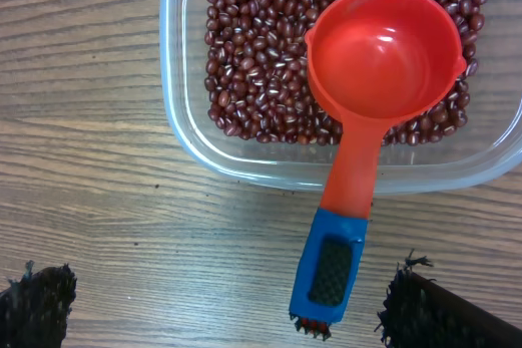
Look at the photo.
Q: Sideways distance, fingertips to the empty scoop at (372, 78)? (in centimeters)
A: To line the gripper up with the empty scoop at (372, 78), it needs to move 6.6 centimeters to the right.
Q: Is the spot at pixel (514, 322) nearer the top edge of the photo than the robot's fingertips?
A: No.
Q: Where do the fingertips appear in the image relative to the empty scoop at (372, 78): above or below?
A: In the image, the fingertips are below the empty scoop at (372, 78).
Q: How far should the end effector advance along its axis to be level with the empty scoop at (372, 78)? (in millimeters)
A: The forward offset of the empty scoop at (372, 78) from the gripper's fingertips along the gripper's axis is 87 millimeters.
